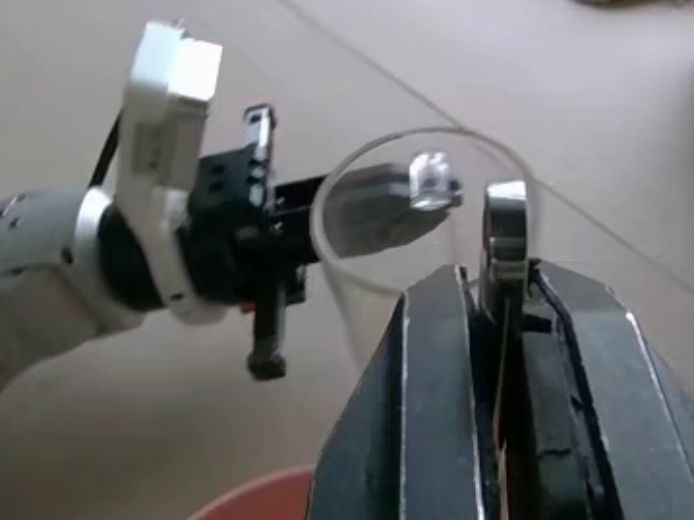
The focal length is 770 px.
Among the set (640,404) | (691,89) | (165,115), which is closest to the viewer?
(640,404)

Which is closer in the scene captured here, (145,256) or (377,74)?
(145,256)

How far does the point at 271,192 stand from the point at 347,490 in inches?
8.27

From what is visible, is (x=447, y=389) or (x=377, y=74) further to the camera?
(x=377, y=74)

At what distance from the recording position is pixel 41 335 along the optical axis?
0.928ft

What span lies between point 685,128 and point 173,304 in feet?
0.886

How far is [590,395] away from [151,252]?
0.209 m

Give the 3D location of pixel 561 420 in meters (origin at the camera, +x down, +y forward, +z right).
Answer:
(0.014, 0.065, 0.018)

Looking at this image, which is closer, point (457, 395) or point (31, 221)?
point (457, 395)

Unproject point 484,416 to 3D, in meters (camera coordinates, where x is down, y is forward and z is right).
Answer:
(0.013, 0.064, 0.012)

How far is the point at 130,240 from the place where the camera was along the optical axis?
0.264m

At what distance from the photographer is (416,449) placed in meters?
0.062

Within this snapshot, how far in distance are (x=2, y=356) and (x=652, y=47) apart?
373 mm

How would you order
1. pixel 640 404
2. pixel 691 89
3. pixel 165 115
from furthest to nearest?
pixel 691 89, pixel 165 115, pixel 640 404

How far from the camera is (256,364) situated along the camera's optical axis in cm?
26.2

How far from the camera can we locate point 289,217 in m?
0.263

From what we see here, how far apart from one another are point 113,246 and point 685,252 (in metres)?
0.234

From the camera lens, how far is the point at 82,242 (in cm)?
26.7

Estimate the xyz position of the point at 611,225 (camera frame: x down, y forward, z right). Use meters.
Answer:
(-0.015, 0.345, 0.122)

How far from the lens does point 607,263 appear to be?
330 mm

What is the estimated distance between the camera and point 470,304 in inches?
3.12

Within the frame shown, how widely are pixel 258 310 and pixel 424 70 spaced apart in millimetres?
236

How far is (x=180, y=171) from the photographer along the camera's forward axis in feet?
0.806
